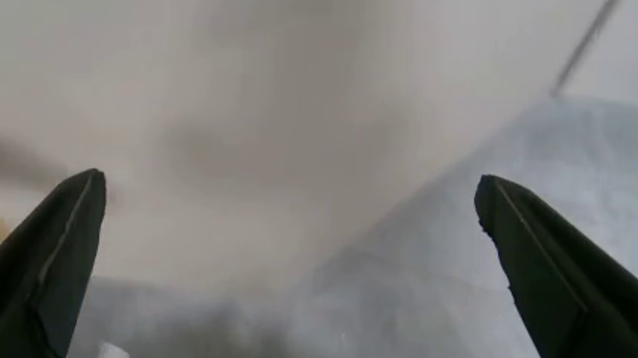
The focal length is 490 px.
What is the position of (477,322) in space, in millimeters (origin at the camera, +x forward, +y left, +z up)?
(617, -190, -175)

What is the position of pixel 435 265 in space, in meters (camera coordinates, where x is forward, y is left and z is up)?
(0.647, -0.146, -0.111)

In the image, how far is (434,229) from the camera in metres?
0.660

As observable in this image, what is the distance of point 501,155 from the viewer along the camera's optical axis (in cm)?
66.6

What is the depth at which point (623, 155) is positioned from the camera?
0.634 m

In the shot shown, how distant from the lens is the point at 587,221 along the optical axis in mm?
626

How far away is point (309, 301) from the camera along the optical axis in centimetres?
66.4

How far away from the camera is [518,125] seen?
683 millimetres

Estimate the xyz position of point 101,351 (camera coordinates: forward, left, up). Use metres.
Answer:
(0.699, 0.330, -0.261)

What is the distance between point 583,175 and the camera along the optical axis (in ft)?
2.096

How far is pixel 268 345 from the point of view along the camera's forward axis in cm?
65.6

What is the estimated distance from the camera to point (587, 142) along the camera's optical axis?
648 millimetres
